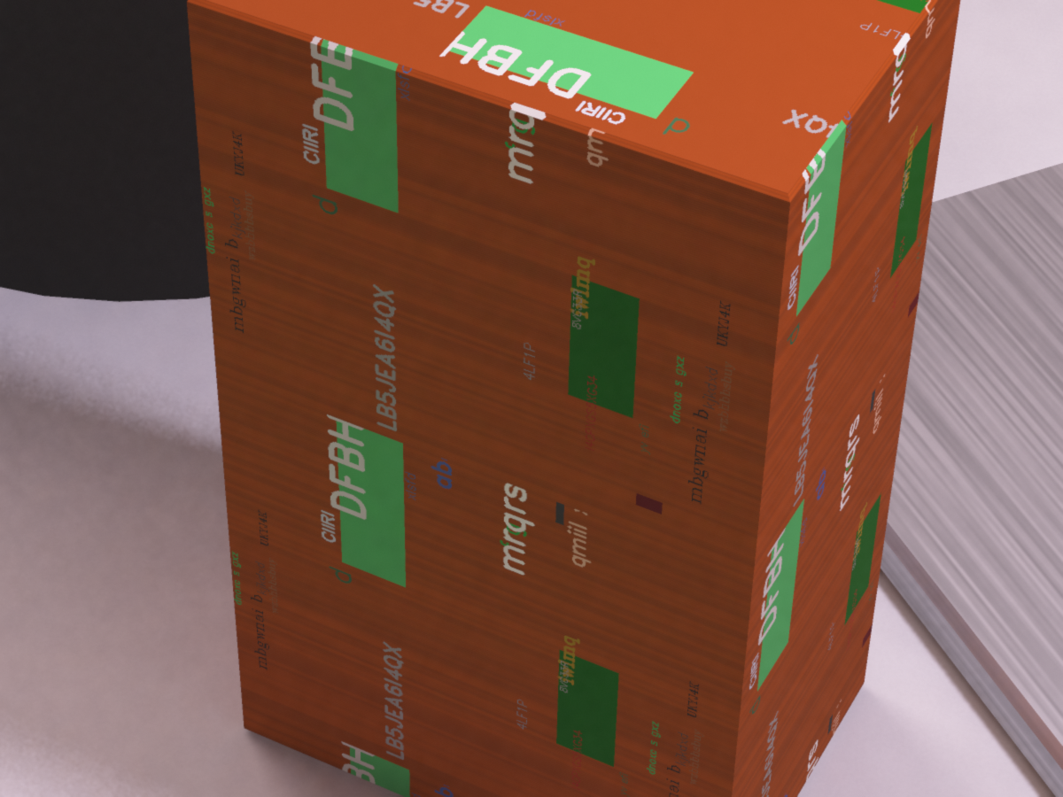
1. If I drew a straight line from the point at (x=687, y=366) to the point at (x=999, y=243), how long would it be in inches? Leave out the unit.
8.9
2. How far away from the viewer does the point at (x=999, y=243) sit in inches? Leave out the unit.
25.4
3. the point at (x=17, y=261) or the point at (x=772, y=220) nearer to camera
point at (x=772, y=220)
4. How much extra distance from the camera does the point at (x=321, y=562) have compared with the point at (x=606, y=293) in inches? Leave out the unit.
3.0
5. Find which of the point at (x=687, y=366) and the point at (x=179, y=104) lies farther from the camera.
point at (x=179, y=104)
